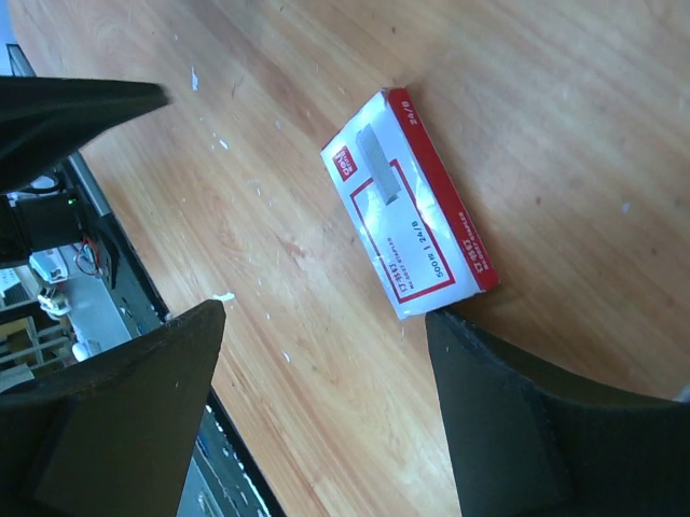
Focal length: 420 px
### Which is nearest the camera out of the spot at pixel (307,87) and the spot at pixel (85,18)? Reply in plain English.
the spot at pixel (307,87)

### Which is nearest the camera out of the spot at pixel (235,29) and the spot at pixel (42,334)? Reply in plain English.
the spot at pixel (235,29)

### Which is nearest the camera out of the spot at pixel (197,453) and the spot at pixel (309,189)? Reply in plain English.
the spot at pixel (309,189)

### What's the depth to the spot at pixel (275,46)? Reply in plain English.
About 17.8 centimeters from the camera.

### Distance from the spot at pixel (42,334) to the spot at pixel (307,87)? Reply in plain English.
That's roughly 568.1 centimeters.

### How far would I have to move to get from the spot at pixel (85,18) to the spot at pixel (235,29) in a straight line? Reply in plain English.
It's about 23.4 centimeters.

